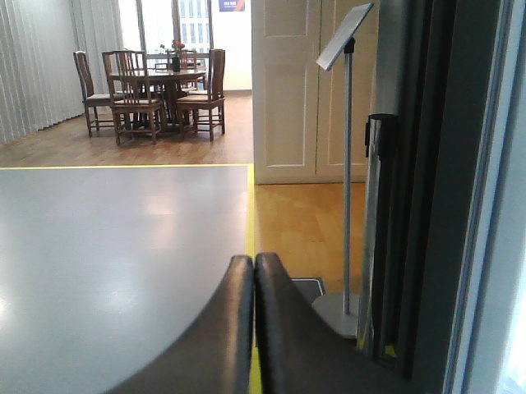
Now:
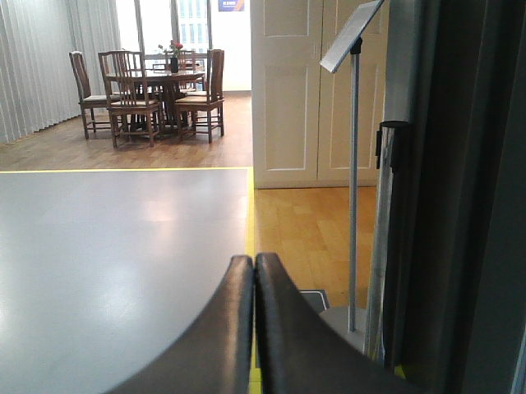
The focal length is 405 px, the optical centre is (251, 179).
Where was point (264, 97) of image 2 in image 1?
[264, 96]
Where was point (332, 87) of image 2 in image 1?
[330, 86]
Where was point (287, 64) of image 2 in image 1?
[286, 63]
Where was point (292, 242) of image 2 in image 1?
[290, 235]
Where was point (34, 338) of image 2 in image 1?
[46, 322]
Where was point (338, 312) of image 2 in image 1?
[333, 297]
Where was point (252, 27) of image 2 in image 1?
[253, 27]
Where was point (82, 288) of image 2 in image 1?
[90, 276]
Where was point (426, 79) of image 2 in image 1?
[411, 75]
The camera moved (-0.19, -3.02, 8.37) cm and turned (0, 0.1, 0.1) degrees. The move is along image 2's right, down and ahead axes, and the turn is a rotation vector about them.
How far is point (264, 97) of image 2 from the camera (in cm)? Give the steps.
Match in image 1: (264, 96)
Lens distortion: small
Without the rotation = (264, 96) rotated by (0, -0.1, -0.1) degrees = (263, 96)
Disparity in x = 263 - 264 = -1 px, too small to triangulate
Estimated depth ≈ 298.5 cm
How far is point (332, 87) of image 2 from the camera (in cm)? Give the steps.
Match in image 1: (330, 86)
Lens distortion: small
Without the rotation = (330, 86) rotated by (0, -0.1, -0.1) degrees = (329, 86)
Disparity in x = 329 - 332 = -3 px, too small to triangulate
Estimated depth ≈ 291.6 cm
